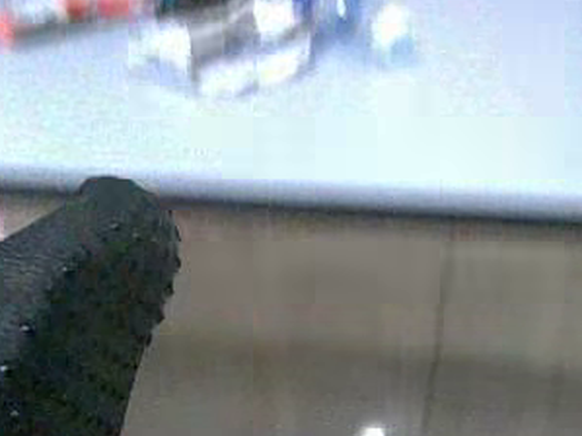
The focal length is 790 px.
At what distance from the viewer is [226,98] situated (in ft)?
1.531

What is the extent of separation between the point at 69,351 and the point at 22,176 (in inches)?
14.28

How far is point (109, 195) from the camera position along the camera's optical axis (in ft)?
0.315

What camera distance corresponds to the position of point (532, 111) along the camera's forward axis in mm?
420

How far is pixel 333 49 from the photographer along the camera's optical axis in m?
0.517

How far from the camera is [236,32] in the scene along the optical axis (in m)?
0.515

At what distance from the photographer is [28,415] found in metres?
0.069

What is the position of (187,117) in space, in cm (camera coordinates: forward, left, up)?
(44.9, 5.9, 5.8)

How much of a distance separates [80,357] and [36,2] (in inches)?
23.09

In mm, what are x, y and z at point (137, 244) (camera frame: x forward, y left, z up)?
(93, 18, -3)

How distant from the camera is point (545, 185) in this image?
0.356 metres

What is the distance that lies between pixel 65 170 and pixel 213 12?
7.60 inches

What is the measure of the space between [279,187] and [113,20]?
0.303m

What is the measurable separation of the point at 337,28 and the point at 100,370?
0.476 m

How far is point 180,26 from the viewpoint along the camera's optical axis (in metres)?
0.533

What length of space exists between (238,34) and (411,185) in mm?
204

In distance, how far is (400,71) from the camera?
1.573 ft

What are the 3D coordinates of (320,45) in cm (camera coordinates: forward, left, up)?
(52.7, -2.0, 11.9)
